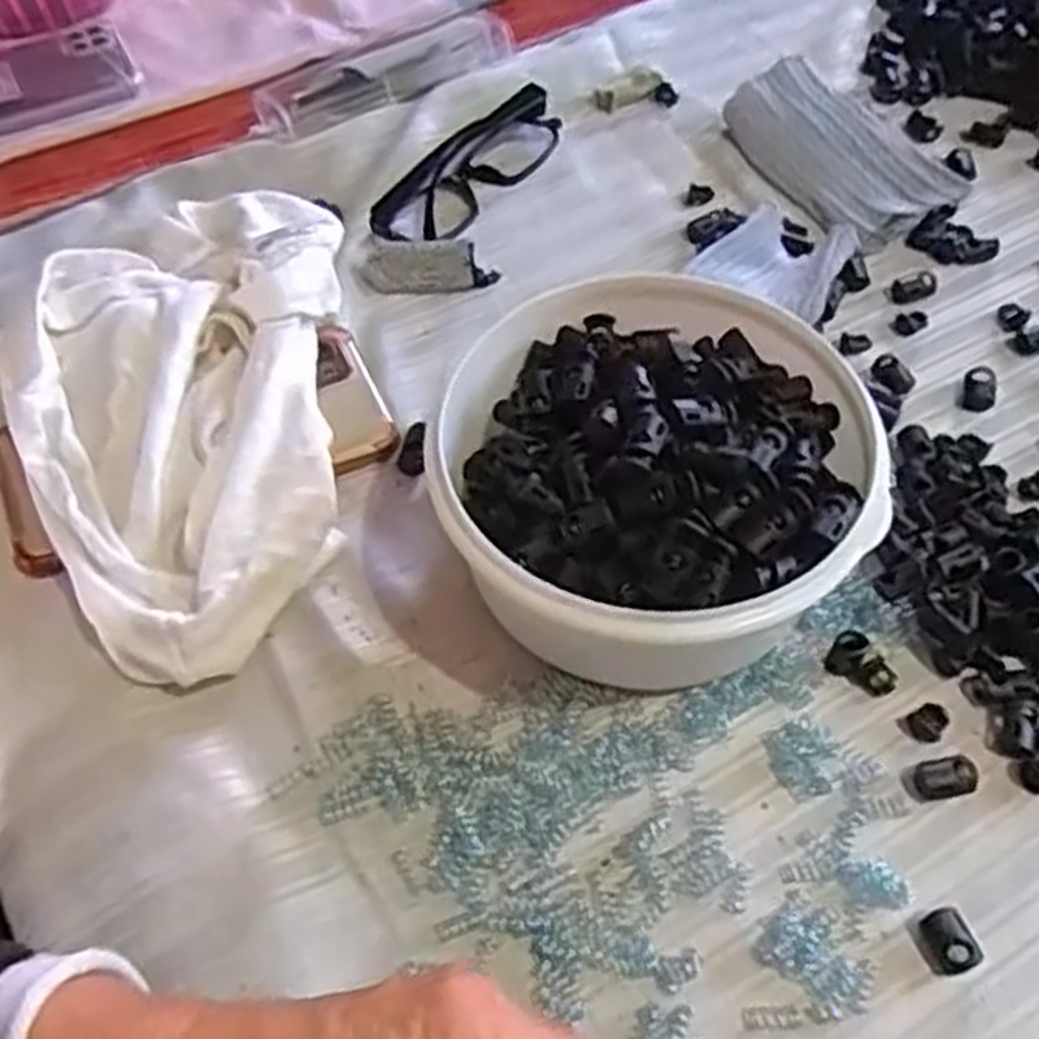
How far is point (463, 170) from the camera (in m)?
0.546
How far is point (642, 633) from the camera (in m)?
0.352
